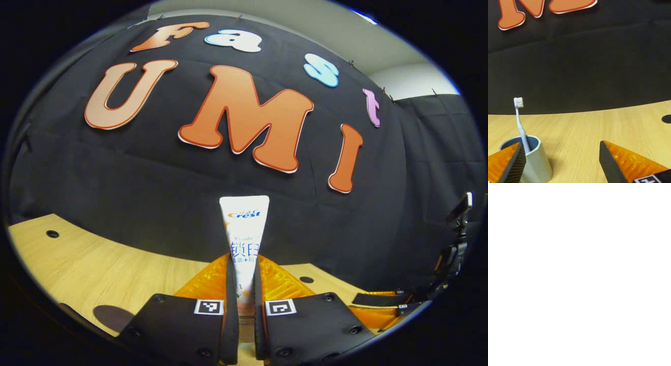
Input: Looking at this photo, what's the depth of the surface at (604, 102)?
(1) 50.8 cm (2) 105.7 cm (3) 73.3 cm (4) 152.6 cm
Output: (1) 50.8 cm
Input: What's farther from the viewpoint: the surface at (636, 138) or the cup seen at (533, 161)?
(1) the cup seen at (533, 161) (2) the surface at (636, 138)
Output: (2) the surface at (636, 138)
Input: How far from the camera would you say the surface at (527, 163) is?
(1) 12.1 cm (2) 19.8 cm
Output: (2) 19.8 cm
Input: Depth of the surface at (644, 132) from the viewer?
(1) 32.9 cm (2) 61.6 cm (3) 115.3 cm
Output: (1) 32.9 cm
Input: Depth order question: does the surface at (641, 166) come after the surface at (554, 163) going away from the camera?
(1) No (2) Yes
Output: (1) No
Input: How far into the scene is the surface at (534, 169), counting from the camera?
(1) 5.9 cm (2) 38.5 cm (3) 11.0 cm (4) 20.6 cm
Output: (4) 20.6 cm
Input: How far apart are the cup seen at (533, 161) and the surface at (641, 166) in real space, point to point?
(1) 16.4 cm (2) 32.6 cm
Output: (1) 16.4 cm
